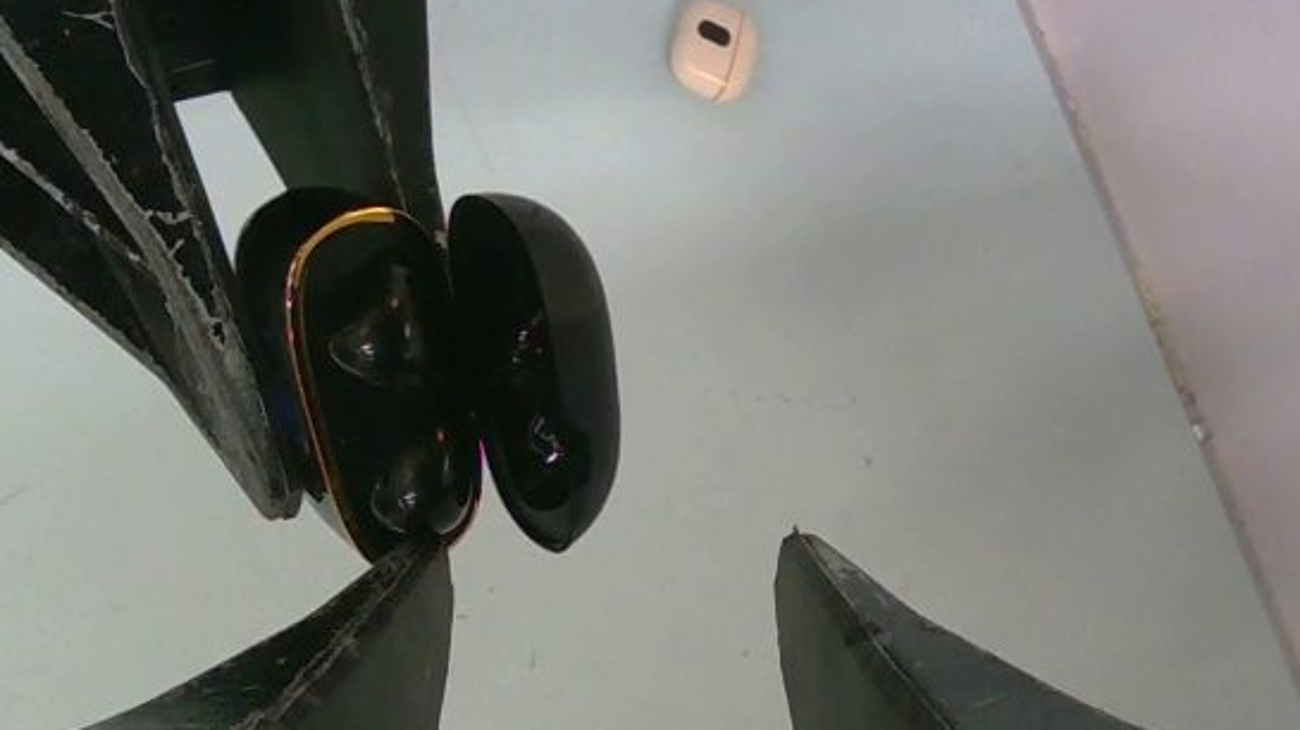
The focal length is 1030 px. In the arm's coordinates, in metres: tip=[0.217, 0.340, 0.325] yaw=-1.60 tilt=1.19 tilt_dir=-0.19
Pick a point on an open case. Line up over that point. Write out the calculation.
Open case: pixel (385, 373)
Where the gripper would land: (337, 666)
Error right in the picture ≈ -0.037 m, ignoring height (the point only appears right of the landing spot because of the viewpoint)
Error up in the picture ≈ 0.019 m
Picture right, in the arm's axes = (cos(yaw), sin(yaw)) = (cos(-1.60), sin(-1.60)) = (-0.029, -1.000)
Picture up, in the arm's axes = (-sin(yaw), cos(yaw)) = (1.000, -0.029)
Move = error right × picture right + error up × picture up = -0.037 × (-0.029, -1.000) + 0.019 × (1.000, -0.029) = (0.020, 0.036) m
Target = tip + move = (0.217, 0.340) + (0.020, 0.036) = (0.237, 0.376) m
Length of the move = √(0.020² + 0.036²) = 0.041 m
Lined up to begin with (within 0.02 m)? 0.041 ≥ 0.02, so no
